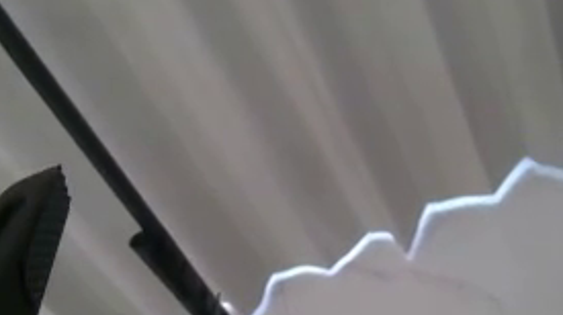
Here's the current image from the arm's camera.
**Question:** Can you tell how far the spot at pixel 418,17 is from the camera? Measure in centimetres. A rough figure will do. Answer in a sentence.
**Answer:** The distance between the lens and the spot at pixel 418,17 is 127 cm.

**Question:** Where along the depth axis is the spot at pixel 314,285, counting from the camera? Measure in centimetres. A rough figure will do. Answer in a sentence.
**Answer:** From where the picture was taken, the spot at pixel 314,285 is about 156 cm away.

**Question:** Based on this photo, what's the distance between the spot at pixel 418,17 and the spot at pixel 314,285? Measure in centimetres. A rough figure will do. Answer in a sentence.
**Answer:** A straight line from the spot at pixel 418,17 to the spot at pixel 314,285 would be 66 cm long.

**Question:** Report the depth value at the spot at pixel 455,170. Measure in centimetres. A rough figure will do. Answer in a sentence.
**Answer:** The range from the camera to the spot at pixel 455,170 is 150 cm.

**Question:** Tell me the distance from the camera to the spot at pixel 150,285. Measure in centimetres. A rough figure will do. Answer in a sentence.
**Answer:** Along the camera's viewing axis, the spot at pixel 150,285 is 153 cm out.

